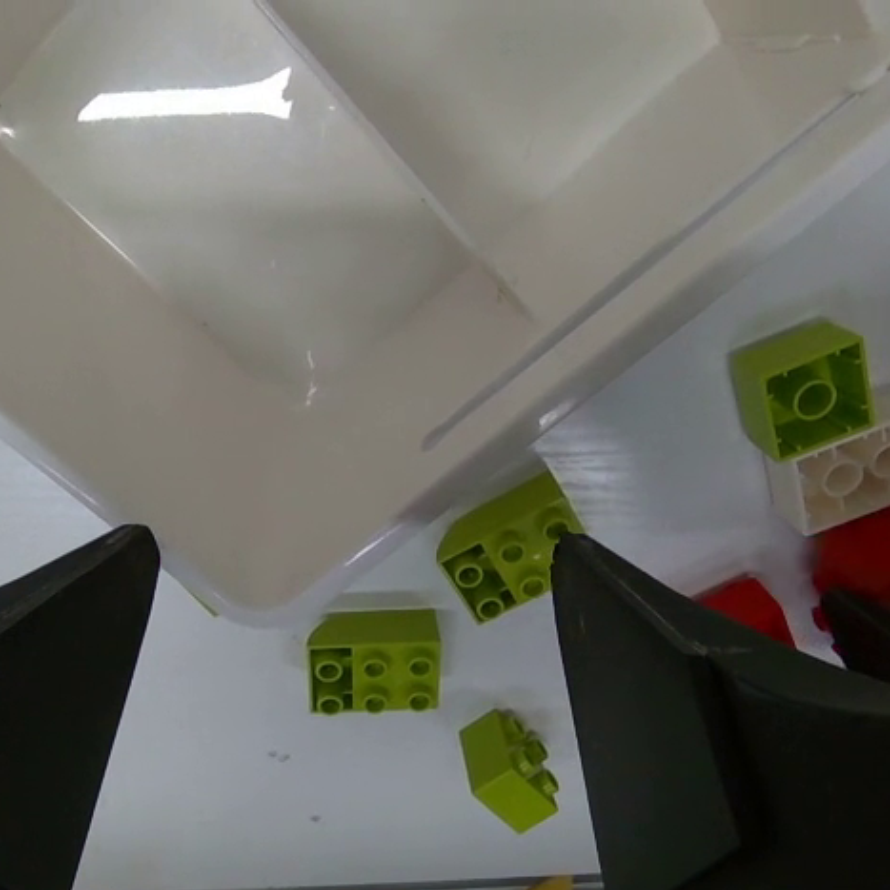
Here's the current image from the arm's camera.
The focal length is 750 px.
Seen from the camera, does reaching the small green lego at x=801, y=380 from its left put the hand between the wider green lego at x=372, y=662 and the small green lego at x=801, y=380?
Answer: yes
Consider two statements: the small green lego at x=801, y=380 is to the right of the wider green lego at x=372, y=662, and the small green lego at x=801, y=380 is to the left of the wider green lego at x=372, y=662. Which statement fails, the first claim or the second claim?
Answer: the second claim
